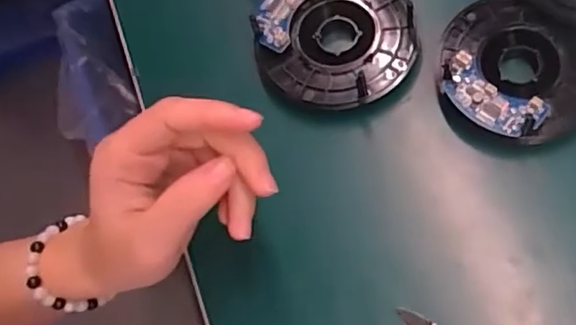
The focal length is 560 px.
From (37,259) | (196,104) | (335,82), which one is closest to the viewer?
(196,104)

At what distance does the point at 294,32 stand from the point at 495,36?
0.127 m

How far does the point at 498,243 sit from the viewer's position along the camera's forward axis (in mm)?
304

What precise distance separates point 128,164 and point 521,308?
0.674ft

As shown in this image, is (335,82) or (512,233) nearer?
(512,233)

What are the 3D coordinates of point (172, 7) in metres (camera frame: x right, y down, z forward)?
(-0.136, -0.192, 0.728)

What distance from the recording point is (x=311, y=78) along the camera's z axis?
349mm

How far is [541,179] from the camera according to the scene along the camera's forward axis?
11.89 inches

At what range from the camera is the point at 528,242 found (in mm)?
300

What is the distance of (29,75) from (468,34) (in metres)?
1.220

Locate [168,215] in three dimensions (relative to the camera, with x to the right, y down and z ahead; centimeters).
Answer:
(-4.8, 2.1, 26.1)

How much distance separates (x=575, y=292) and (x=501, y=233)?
4.9cm

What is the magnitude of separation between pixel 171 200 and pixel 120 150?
29mm

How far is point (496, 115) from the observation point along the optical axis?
30.4 cm

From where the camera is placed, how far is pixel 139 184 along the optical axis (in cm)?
26.8

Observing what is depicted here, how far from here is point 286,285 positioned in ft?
1.107

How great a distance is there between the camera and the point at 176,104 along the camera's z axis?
248 millimetres

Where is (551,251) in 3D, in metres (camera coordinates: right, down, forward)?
(0.145, 0.050, 0.294)

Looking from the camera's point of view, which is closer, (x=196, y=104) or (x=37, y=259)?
(x=196, y=104)

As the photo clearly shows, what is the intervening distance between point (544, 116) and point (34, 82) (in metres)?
1.301

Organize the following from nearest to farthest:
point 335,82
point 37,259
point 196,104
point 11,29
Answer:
point 196,104 → point 37,259 → point 335,82 → point 11,29

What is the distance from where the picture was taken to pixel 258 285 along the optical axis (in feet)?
1.114

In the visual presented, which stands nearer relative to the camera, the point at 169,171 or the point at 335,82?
the point at 169,171
